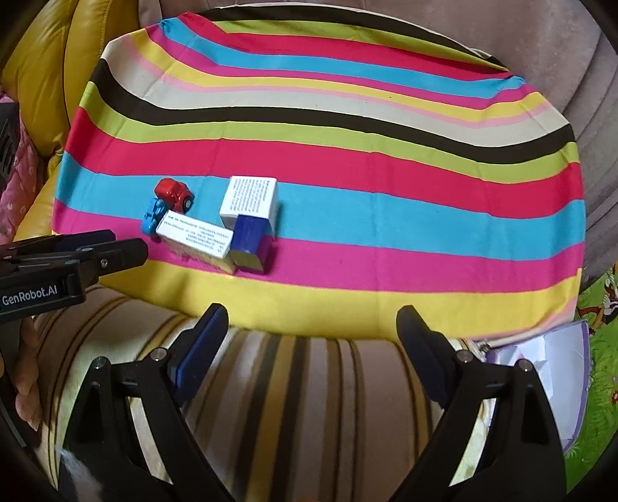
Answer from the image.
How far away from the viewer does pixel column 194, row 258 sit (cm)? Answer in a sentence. By my estimate, pixel column 194, row 258 is 18.4 centimeters from the camera.
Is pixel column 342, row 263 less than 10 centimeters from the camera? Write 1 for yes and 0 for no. 0
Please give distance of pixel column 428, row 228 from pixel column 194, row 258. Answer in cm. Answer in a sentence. distance from pixel column 428, row 228 to pixel column 194, row 258 is roughly 22.2 centimeters
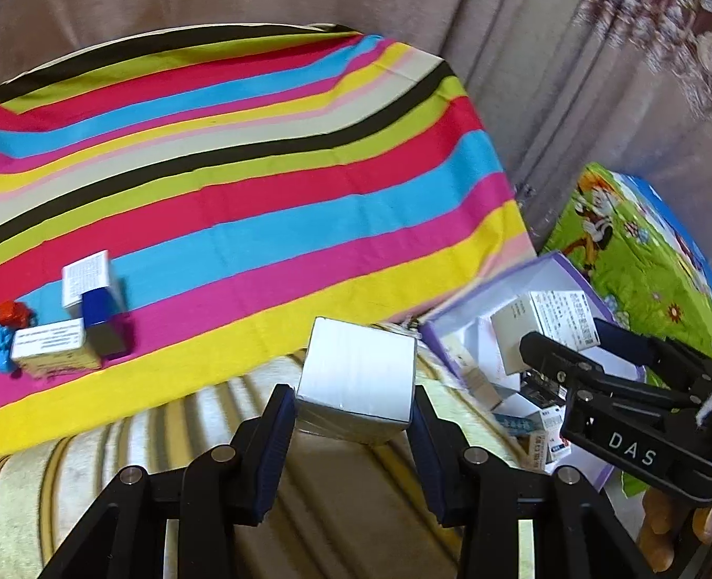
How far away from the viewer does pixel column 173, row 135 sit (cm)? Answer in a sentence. By my estimate, pixel column 173, row 135 is 36.3 centimeters from the camera.
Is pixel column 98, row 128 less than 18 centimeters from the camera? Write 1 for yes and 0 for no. 0
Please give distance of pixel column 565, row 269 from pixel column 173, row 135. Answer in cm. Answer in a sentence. distance from pixel column 565, row 269 to pixel column 173, row 135 is roughly 57.5 centimeters
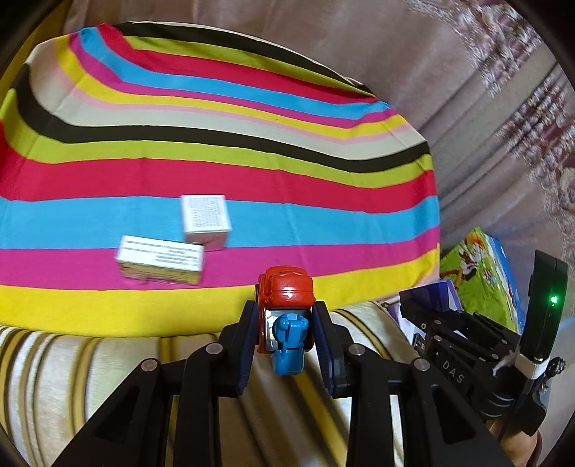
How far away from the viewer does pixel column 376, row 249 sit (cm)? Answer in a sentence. By my estimate, pixel column 376, row 249 is 32.9 centimeters from the camera.
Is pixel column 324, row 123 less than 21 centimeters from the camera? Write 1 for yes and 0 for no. 0
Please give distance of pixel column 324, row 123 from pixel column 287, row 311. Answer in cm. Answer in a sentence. distance from pixel column 324, row 123 to pixel column 287, row 311 is roughly 51.8 centimeters
